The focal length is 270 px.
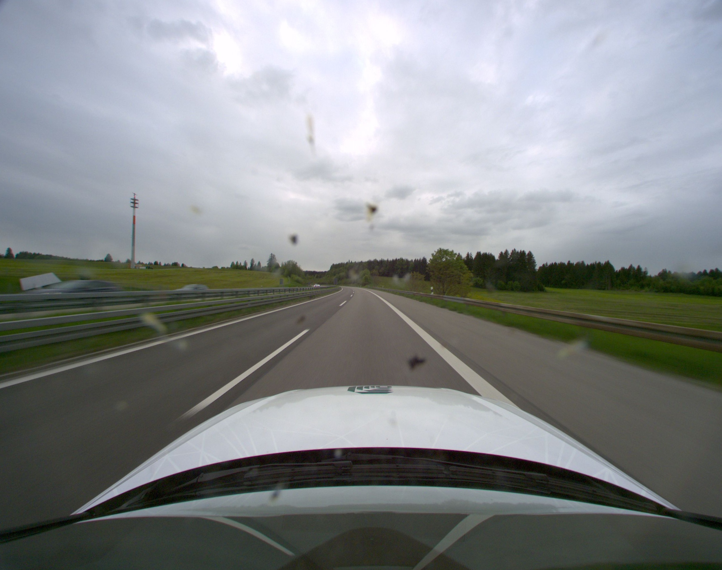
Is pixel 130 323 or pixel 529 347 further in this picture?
pixel 130 323

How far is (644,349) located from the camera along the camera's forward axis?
17.1ft

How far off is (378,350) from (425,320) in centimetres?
547

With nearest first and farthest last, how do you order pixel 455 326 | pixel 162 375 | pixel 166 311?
pixel 162 375 → pixel 455 326 → pixel 166 311

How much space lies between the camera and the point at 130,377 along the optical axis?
466 centimetres

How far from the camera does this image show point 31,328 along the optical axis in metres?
6.35

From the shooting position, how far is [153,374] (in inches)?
190

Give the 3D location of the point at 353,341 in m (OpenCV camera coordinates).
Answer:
(-0.32, 1.53, 7.16)

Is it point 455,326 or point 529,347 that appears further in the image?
point 455,326

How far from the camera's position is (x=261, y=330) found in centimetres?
943

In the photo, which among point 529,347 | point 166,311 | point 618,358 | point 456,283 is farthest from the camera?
point 456,283

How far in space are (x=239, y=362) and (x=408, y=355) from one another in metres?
3.43

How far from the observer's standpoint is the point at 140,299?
1145cm

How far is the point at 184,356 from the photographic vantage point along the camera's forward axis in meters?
6.06

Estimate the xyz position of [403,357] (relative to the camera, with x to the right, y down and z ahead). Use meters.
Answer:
(0.76, 1.50, 5.55)

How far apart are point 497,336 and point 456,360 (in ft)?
9.98

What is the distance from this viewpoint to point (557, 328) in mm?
7627

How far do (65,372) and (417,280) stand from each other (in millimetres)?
61110

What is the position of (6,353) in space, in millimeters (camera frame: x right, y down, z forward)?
(-6822, 1321, 5128)

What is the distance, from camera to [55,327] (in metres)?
6.56

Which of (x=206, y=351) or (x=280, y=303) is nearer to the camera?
(x=206, y=351)

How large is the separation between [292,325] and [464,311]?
856 cm

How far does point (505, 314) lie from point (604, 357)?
5451 mm
